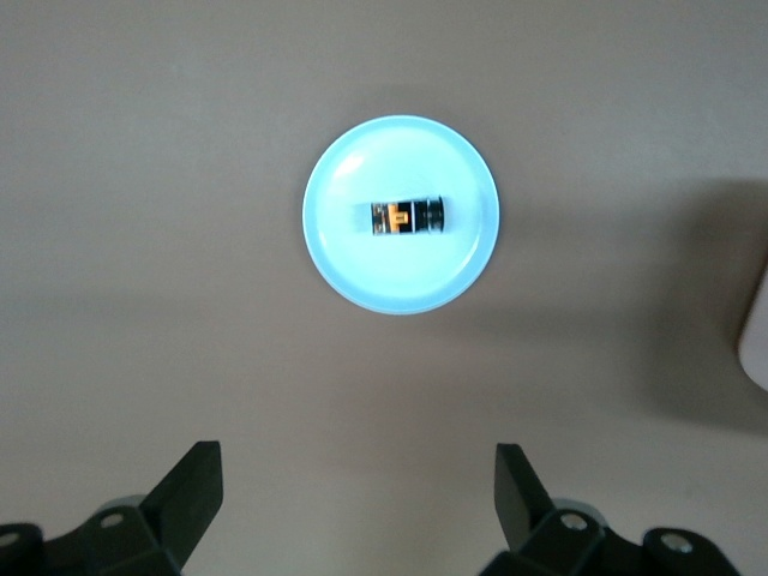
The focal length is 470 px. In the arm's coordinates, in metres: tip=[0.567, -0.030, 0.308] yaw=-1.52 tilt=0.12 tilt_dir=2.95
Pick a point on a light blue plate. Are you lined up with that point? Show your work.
Light blue plate: pixel (393, 159)
Going straight down, the gripper lands at: (386, 293)
Error right in the image ≈ 0.010 m
Error up in the image ≈ 0.131 m
Image right, in the arm's axes = (cos(yaw), sin(yaw)) = (cos(-1.52), sin(-1.52)) = (0.051, -0.999)
Image up, in the arm's axes = (-sin(yaw), cos(yaw)) = (0.999, 0.051)
Move = error right × image right + error up × image up = 0.010 × (0.051, -0.999) + 0.131 × (0.999, 0.051) = (0.131, -0.003) m
Goal = tip + move = (0.567, -0.030) + (0.131, -0.003) = (0.698, -0.033) m
Distance to move = √(0.131² + (-0.003)²) = 0.131 m
Lined up (within 0.02 m)? 0.131 ≥ 0.02, so no
